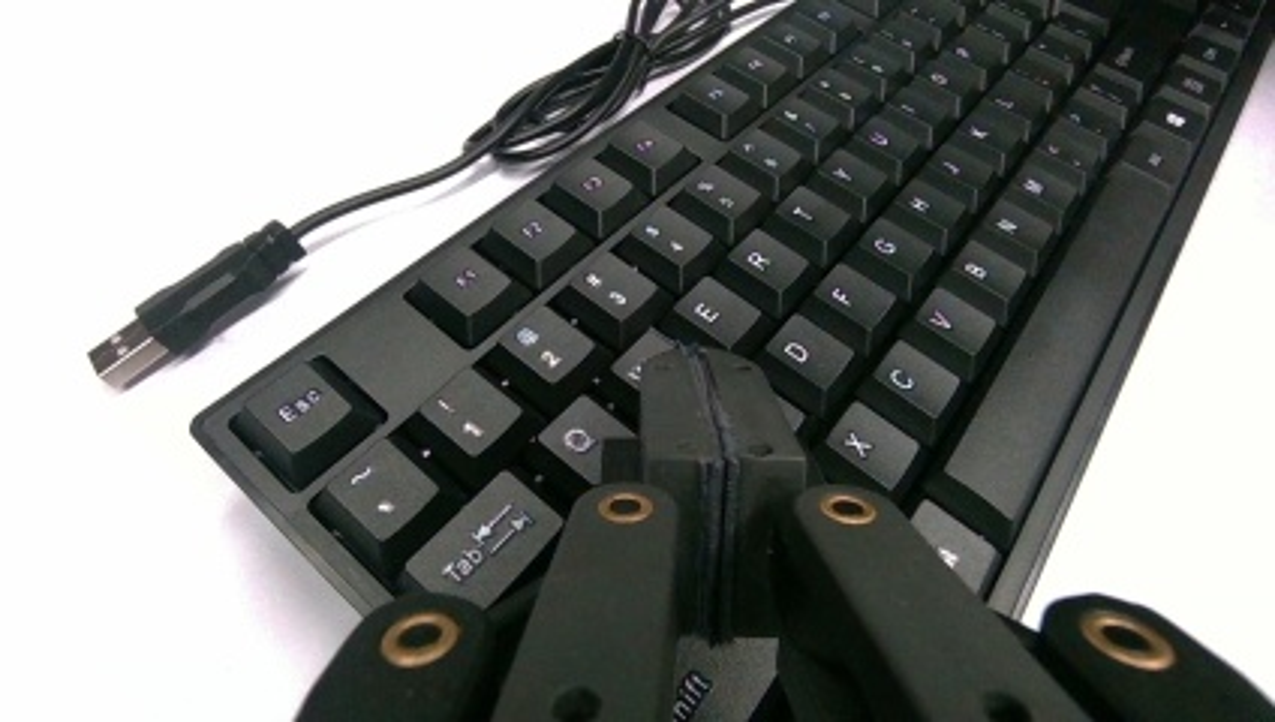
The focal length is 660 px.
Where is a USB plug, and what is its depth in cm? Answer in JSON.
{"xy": [178, 314], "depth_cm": 13.3}
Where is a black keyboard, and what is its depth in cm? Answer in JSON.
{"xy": [882, 212], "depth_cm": 16.0}
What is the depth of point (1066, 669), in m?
0.05
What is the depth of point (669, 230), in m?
0.14
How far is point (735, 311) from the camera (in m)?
0.13
